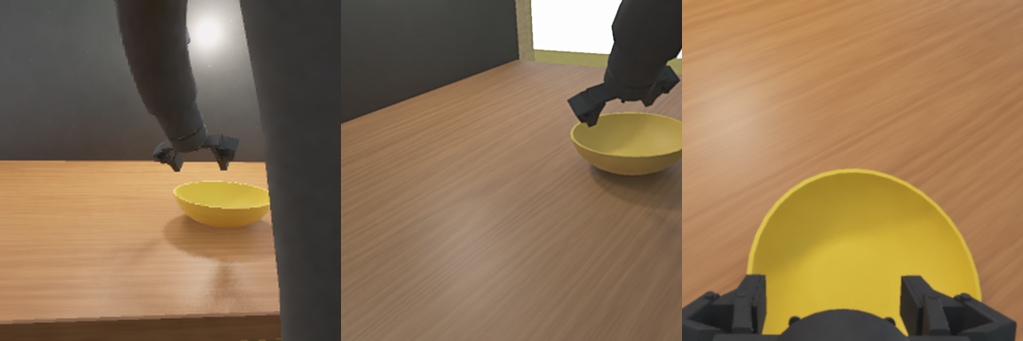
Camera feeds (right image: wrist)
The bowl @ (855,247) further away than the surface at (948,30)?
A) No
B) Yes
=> A
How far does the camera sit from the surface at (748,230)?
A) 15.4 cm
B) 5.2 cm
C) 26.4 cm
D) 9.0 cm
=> C
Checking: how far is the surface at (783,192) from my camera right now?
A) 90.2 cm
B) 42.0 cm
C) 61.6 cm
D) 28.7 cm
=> D
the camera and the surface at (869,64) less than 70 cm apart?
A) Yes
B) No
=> A
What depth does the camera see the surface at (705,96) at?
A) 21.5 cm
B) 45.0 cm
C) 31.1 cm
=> C
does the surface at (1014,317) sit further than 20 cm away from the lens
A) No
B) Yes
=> B
